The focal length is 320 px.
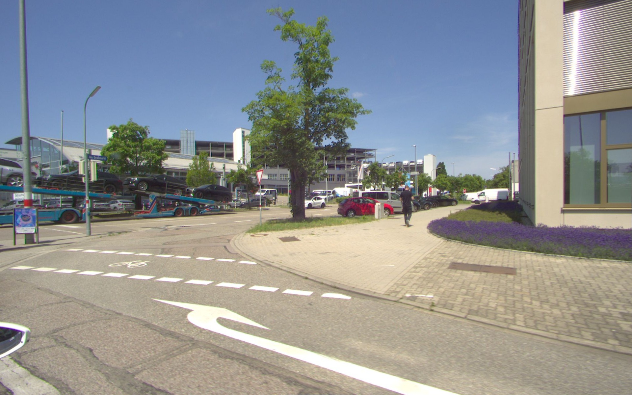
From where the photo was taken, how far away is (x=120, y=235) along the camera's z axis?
46.6 ft

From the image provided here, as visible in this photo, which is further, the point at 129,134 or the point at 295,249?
the point at 129,134

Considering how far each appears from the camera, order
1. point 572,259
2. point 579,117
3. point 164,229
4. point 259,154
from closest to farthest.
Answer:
point 572,259 < point 579,117 < point 164,229 < point 259,154

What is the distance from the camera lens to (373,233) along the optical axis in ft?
42.6

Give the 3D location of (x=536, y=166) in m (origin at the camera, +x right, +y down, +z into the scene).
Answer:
(9.14, -1.49, 13.41)

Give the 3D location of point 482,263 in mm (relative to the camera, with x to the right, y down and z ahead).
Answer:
(3684, 1288, 7182)

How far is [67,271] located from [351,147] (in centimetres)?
1458

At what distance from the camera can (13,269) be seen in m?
7.40

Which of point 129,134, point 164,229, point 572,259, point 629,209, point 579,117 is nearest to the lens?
point 572,259

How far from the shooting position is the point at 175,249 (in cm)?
1041

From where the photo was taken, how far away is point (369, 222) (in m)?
18.5

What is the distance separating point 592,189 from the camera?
10.7m

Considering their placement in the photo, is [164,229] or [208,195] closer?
[164,229]

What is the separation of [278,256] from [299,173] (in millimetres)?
10072

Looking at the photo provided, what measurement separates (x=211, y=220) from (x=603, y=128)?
21.3 meters

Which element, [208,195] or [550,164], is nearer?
[550,164]

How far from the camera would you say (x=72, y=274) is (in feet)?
22.6

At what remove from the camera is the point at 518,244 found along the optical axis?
8.25 metres

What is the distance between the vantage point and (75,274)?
22.6 feet

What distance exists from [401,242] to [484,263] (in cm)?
330

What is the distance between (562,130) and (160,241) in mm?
14554

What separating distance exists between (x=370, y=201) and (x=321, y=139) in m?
7.55

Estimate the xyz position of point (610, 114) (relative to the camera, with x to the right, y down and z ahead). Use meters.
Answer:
(9.51, -2.78, 10.44)
